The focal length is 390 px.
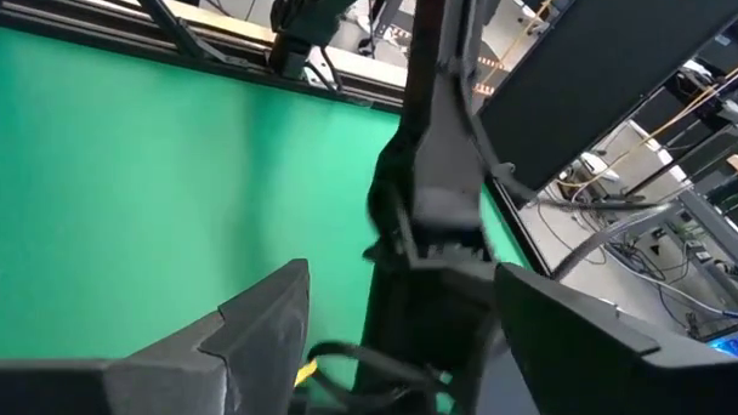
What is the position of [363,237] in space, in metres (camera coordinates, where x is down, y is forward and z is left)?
(0.039, 0.519, 0.007)

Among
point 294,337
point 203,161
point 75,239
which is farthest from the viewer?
point 203,161

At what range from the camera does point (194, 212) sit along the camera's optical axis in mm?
426

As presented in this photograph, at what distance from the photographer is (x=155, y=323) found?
1.112 ft

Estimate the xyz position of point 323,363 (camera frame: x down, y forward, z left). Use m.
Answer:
(0.154, 0.386, 0.045)

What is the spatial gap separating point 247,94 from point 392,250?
17.39 inches

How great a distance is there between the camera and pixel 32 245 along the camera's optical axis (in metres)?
0.333

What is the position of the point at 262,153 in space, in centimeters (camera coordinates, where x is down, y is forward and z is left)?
(-7.3, 53.1, 14.3)

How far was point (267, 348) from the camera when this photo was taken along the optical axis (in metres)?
0.074

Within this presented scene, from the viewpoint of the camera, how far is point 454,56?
277 millimetres

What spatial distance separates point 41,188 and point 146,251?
113 millimetres

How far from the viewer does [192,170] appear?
461 mm

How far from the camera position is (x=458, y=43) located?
277 millimetres

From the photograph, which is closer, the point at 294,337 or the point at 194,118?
the point at 294,337

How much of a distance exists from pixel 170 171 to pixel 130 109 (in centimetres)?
10.5

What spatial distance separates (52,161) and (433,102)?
38.1 cm

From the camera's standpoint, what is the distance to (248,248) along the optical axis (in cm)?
43.0

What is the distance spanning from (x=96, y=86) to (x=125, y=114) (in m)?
0.054

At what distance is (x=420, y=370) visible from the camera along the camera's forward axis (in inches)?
9.39

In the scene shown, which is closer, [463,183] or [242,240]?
[463,183]

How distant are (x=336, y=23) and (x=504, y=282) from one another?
20.75 inches

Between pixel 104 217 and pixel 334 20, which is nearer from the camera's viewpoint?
pixel 104 217

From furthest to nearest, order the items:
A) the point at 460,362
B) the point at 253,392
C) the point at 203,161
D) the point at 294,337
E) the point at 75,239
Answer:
the point at 203,161
the point at 75,239
the point at 460,362
the point at 294,337
the point at 253,392
